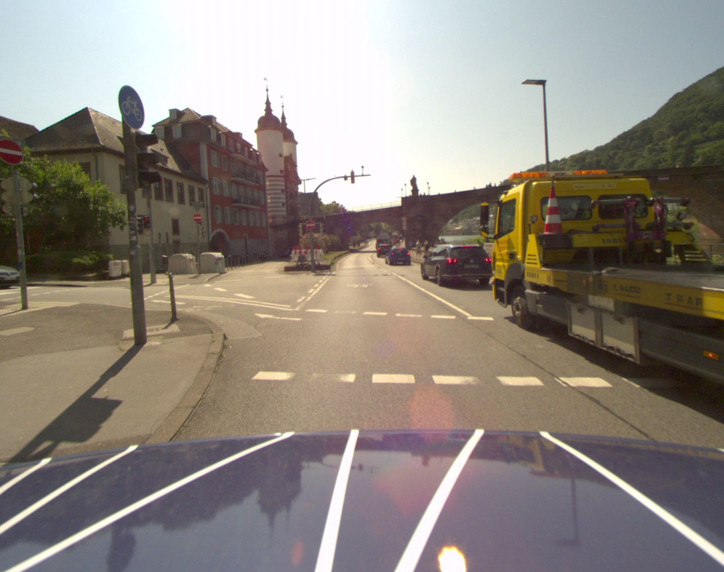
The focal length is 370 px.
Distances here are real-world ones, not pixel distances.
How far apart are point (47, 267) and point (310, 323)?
736 inches

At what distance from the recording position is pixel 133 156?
16.5ft

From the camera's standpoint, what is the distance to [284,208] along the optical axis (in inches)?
2680

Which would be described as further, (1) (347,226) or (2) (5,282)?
(1) (347,226)

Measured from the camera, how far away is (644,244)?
5276 millimetres

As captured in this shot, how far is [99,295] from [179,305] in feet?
16.6

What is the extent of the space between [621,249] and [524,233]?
1.29 metres

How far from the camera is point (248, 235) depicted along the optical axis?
183ft

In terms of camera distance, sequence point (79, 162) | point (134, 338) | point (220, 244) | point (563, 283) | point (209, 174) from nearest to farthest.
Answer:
1. point (563, 283)
2. point (134, 338)
3. point (79, 162)
4. point (209, 174)
5. point (220, 244)

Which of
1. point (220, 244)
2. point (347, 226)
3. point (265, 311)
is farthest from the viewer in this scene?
point (347, 226)

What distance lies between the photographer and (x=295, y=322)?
8006 millimetres

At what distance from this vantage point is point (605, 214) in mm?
5498

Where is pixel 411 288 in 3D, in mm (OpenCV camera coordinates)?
(1850, 55, 13981)

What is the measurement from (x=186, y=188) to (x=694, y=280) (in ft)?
140

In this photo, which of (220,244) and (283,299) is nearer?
(283,299)

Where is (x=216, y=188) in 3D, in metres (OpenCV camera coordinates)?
(-19.06, -12.72, 46.65)

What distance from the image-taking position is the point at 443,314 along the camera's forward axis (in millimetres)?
8435

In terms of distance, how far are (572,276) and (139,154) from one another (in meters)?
6.65

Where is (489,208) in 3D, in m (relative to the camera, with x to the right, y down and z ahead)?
(2.46, -1.51, 7.06)

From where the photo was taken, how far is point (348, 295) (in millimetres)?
12374

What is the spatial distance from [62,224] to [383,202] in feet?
172

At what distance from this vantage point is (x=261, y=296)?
485 inches

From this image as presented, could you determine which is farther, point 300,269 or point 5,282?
point 300,269
